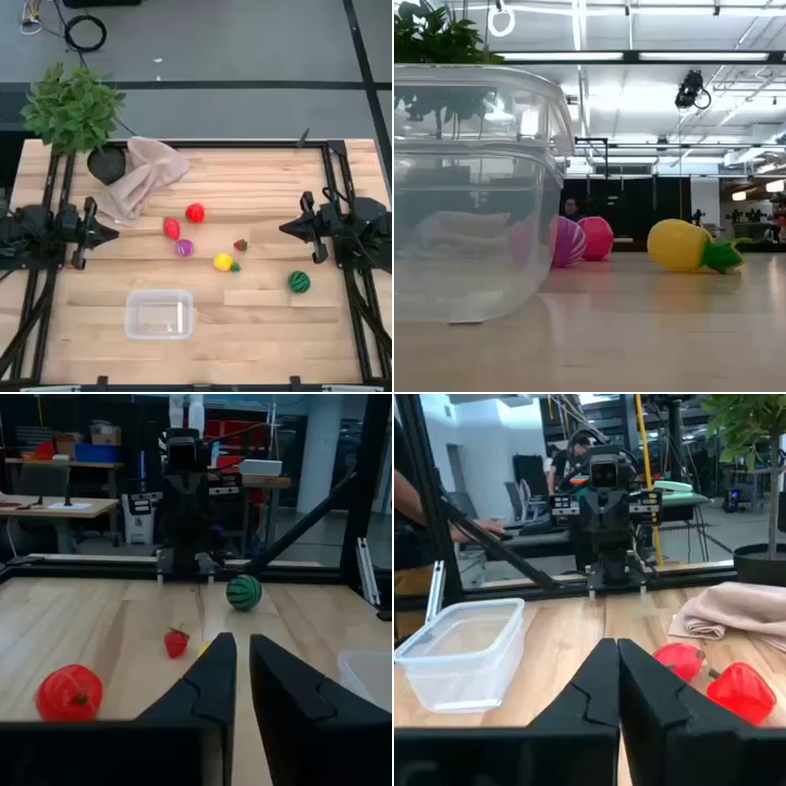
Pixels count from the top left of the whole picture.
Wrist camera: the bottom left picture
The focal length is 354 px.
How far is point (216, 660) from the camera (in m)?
0.09
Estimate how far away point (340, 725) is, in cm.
5.6
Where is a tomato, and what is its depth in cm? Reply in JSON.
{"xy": [70, 692], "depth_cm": 31.8}
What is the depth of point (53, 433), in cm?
353.4
